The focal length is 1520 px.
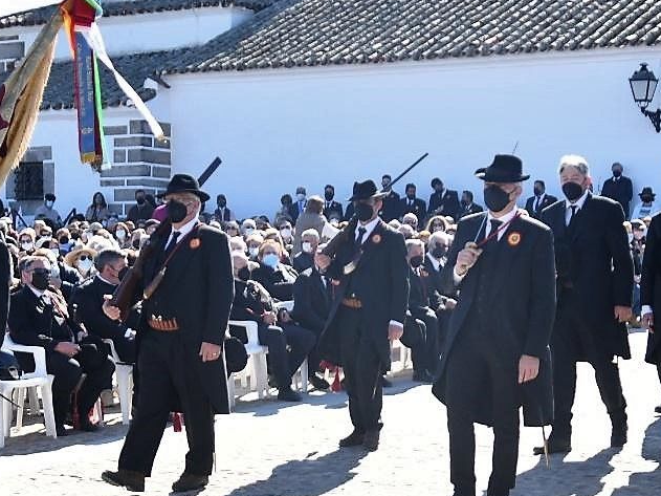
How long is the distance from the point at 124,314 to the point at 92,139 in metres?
2.24

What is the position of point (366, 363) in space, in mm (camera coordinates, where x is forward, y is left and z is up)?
(10659, -250, -809)

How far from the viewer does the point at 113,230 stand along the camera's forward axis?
952 inches

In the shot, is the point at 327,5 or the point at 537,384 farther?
the point at 327,5

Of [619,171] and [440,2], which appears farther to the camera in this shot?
[440,2]

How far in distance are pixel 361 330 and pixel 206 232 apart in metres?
1.95

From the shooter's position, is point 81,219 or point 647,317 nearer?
point 647,317

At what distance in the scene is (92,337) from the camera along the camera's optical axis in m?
12.3

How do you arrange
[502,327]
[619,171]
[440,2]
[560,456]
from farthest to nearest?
[440,2], [619,171], [560,456], [502,327]

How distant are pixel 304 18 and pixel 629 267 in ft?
73.8

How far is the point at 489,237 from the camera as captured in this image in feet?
27.1

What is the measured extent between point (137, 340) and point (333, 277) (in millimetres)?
2030

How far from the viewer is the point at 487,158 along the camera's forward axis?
27686 mm

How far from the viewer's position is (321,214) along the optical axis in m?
19.8

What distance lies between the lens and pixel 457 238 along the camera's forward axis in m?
9.22

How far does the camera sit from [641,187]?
26.4 m

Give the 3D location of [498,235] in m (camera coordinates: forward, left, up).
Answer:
(8.25, -0.91, 0.07)

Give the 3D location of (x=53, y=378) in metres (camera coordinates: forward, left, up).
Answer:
(11.56, 2.11, -0.99)

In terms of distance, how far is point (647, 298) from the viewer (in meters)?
10.2

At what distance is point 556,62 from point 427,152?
3.00m

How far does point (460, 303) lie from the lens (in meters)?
8.30

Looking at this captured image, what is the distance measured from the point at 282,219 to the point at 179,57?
24.2 ft

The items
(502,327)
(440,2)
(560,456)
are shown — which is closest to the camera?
(502,327)
